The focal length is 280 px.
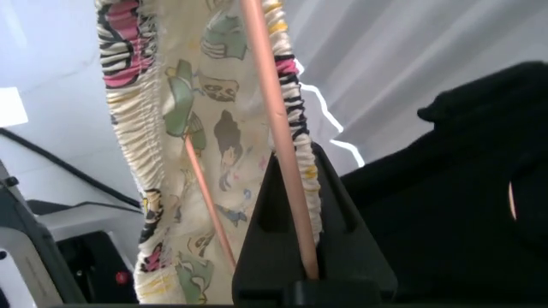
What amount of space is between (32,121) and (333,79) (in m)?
1.366

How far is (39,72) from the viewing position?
1.081 m

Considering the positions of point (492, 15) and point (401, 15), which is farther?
point (401, 15)

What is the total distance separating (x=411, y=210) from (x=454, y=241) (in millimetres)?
99

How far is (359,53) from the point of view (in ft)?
4.458

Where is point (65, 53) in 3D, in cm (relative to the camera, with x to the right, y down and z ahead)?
(-87.2, -41.4, 115.4)

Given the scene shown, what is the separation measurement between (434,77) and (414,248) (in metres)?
0.922

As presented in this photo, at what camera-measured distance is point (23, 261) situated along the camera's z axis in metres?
0.260

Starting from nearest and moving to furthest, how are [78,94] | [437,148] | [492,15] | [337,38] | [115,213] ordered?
1. [437,148]
2. [115,213]
3. [492,15]
4. [78,94]
5. [337,38]

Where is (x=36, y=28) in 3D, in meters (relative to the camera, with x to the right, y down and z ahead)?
(-0.990, -0.515, 1.149)

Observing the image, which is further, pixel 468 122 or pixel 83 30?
pixel 83 30

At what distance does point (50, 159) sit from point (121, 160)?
0.226 meters

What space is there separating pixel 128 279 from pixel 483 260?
75.1cm

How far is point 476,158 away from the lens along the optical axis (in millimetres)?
418

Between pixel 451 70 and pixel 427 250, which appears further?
pixel 451 70

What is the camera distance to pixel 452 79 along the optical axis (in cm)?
105.4

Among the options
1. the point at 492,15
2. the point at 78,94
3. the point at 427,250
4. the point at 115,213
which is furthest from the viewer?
the point at 78,94

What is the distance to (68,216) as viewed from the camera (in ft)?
2.316

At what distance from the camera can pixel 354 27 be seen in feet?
4.339

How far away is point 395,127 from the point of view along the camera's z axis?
1323mm

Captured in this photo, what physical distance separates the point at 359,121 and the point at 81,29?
4.521 ft

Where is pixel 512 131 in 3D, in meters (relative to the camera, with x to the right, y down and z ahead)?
(0.342, -0.029, 0.391)

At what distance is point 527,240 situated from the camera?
0.315 m
